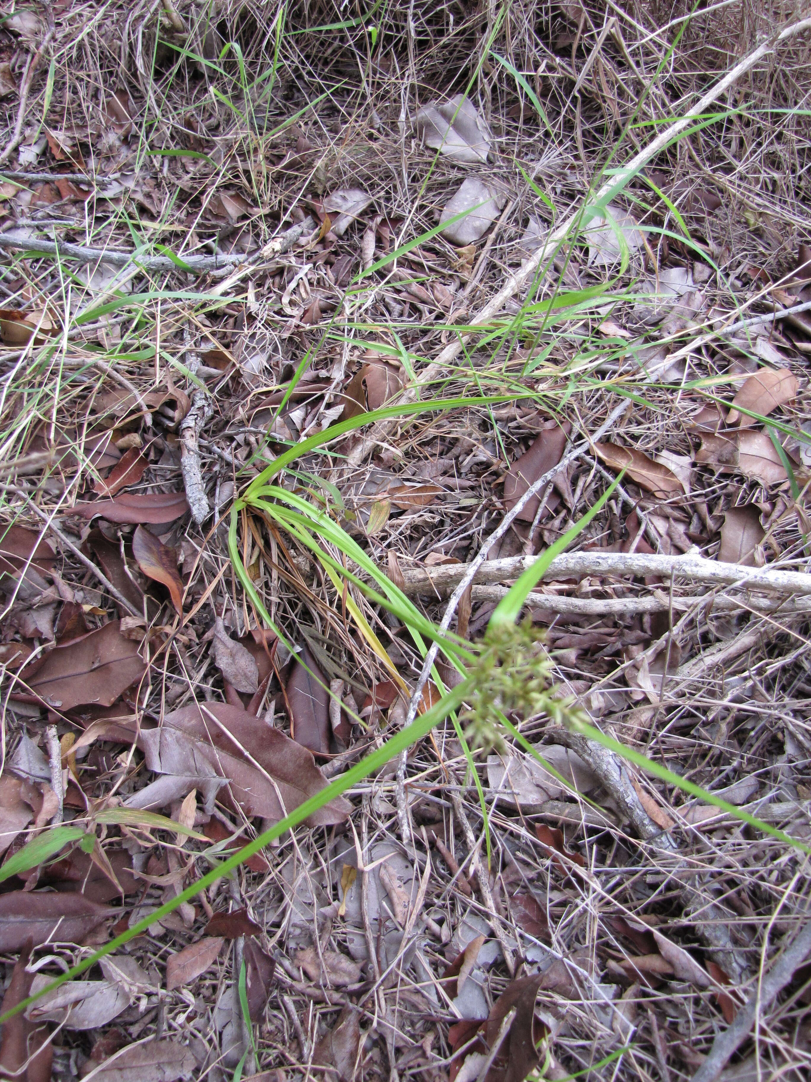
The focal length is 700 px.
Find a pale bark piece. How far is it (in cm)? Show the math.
Location: (78, 1002)
Opposite edges: (28, 1007), (131, 1001)
Span in the image = sqrt((131 - 28)**2 + (1007 - 1001)**2) = 103 px
True span ~ 5.5 cm
Depth = focal length * true span / span in the image = 700 * 5.5 / 103 = 37.4 cm
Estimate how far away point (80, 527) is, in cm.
45.5
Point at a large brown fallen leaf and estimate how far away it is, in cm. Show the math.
Location: (230, 761)
Opposite edges: (146, 730), (349, 808)
Span in the image = sqrt((349 - 146)**2 + (808 - 730)**2) = 217 px
True span ~ 13.0 cm
Depth = focal length * true span / span in the image = 700 * 13.0 / 217 = 41.9 cm
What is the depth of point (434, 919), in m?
0.410
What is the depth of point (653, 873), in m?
0.416
